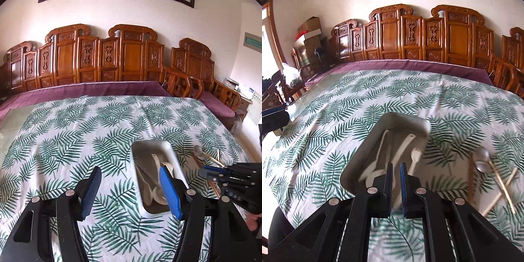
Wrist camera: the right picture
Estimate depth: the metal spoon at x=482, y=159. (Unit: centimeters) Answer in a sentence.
In this image, the depth of the metal spoon at x=482, y=159 is roughly 23.0 cm.
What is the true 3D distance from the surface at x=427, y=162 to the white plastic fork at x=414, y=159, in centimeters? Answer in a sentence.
The distance from the surface at x=427, y=162 to the white plastic fork at x=414, y=159 is 3.7 cm.
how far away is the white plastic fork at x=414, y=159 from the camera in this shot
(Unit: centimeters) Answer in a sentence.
The photo places the white plastic fork at x=414, y=159 at a depth of 24.8 cm.
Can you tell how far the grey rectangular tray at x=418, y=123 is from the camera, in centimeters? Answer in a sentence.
Looking through the camera, the grey rectangular tray at x=418, y=123 is about 29.0 cm away.
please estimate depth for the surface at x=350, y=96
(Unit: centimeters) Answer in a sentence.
Measured from the camera, the surface at x=350, y=96 is 51.0 cm away.
